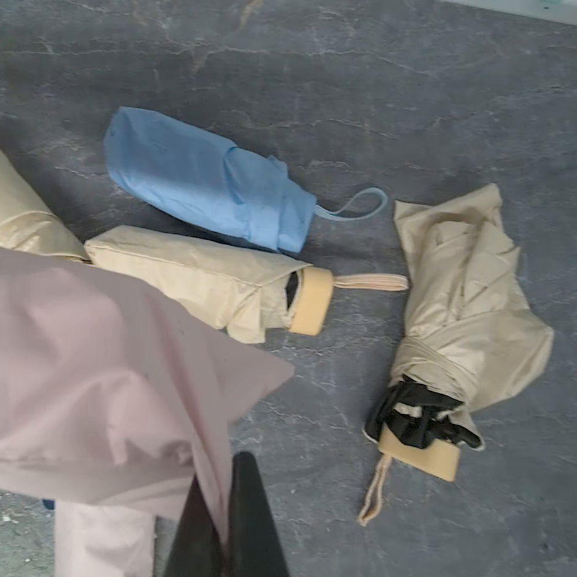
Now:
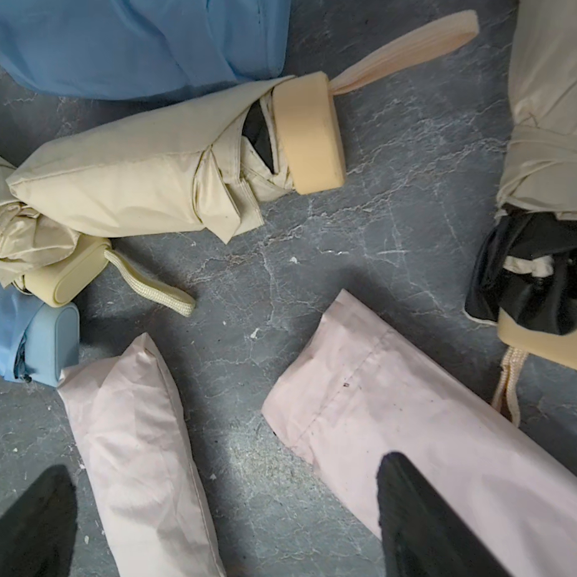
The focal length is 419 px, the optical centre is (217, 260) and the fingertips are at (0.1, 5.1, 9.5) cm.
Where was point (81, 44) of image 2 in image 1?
[182, 179]
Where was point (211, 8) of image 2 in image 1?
[281, 207]
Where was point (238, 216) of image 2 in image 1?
[258, 333]
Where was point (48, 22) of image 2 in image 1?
[165, 154]
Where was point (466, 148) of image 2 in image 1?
[375, 337]
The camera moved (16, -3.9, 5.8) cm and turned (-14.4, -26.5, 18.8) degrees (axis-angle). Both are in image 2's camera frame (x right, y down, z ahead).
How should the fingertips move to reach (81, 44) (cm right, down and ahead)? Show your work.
Match in image 1: (182, 179)
Lens distortion: small
Corrected for the turn = (182, 179) rotated by (14.4, 26.5, -18.8) degrees = (338, 37)
Disparity in x = 338 - 81 = 257 px
Pixels from centre = 338 - 217 = 121 px
Depth = (focal length * move right - pixels from centre * move ahead) / disparity = (419 * 16 - 121 * 5.8) / 257 = (6704 - 701.8) / 257 = 6002.2 / 257 = 23.4 cm
Right of the camera ~ -7.6 cm
Down from the camera ~ -11.2 cm
Offset = (right, down, depth) - fingertips = (-7.6, -11.2, 23.4) - (0.1, 5.1, 9.5) = (-7.7, -16.3, 13.9) cm
Between the fingers? no
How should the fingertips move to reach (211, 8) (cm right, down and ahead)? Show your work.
Match in image 1: (281, 207)
Lens distortion: small
Corrected for the turn = (281, 207) rotated by (14.4, 26.5, -18.8) degrees = (475, 9)
Disparity in x = 475 - 211 = 264 px
Pixels from centre = 475 - 217 = 258 px
Depth = (focal length * move right - pixels from centre * move ahead) / disparity = (419 * 16 - 258 * 5.8) / 264 = (6704 - 1496.4) / 264 = 5207.6 / 264 = 19.7 cm
Right of the camera ~ -0.3 cm
Down from the camera ~ -11.0 cm
Offset = (right, down, depth) - fingertips = (-0.3, -11.0, 19.7) - (0.1, 5.1, 9.5) = (-0.4, -16.1, 10.2) cm
Between the fingers? no
